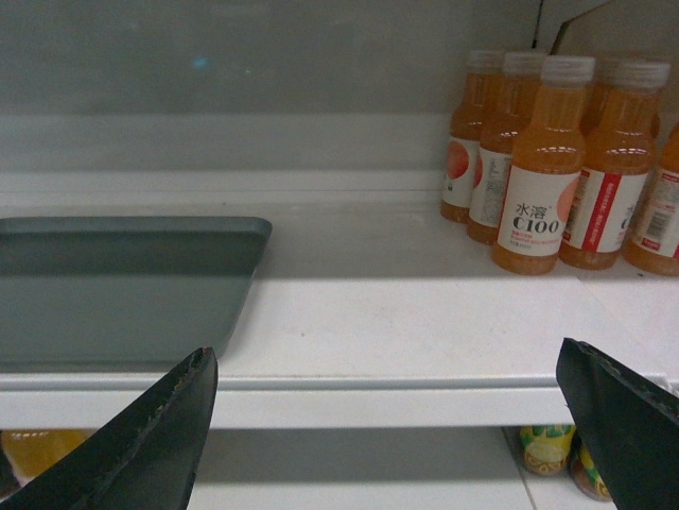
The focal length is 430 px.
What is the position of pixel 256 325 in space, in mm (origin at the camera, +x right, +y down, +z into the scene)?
(-76, 53, 352)

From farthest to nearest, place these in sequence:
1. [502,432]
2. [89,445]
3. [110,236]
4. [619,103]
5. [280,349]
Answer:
1. [502,432]
2. [110,236]
3. [619,103]
4. [280,349]
5. [89,445]

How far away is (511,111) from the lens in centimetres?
43.2

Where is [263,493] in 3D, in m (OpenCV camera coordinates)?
(-0.106, 0.293, 0.532)

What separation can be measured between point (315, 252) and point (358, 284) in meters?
0.083

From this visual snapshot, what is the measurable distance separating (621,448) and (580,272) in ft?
1.335

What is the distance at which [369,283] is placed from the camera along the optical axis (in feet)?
1.359

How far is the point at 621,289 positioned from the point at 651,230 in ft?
0.242

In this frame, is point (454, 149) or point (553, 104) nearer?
point (553, 104)

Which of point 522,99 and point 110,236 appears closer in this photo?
point 522,99

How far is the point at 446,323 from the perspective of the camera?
35.7cm

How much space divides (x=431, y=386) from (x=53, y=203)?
58.3cm

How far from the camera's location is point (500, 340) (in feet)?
1.105

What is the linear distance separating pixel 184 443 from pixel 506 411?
0.886 ft

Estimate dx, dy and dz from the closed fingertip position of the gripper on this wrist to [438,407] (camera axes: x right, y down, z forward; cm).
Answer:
(5.5, 8.0, 19.6)

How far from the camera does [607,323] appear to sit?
0.359 meters

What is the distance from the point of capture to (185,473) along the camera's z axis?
84 mm

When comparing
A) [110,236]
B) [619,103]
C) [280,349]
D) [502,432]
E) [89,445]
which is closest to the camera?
[89,445]

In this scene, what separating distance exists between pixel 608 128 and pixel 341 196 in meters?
0.326

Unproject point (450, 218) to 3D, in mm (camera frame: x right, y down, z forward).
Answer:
(132, -55, 546)

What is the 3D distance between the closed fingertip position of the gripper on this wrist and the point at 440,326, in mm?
262

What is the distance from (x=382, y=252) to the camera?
1.559 ft

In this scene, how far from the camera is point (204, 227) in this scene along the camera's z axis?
50.7cm

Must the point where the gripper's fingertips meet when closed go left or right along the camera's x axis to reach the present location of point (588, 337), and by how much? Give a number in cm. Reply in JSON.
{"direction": "right", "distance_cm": 18.5}

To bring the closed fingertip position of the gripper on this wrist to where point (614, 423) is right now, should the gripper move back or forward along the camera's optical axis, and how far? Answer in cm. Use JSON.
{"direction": "back", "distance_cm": 1.9}

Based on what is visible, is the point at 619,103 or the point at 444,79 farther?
the point at 444,79

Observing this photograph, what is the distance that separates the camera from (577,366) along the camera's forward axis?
0.094 m
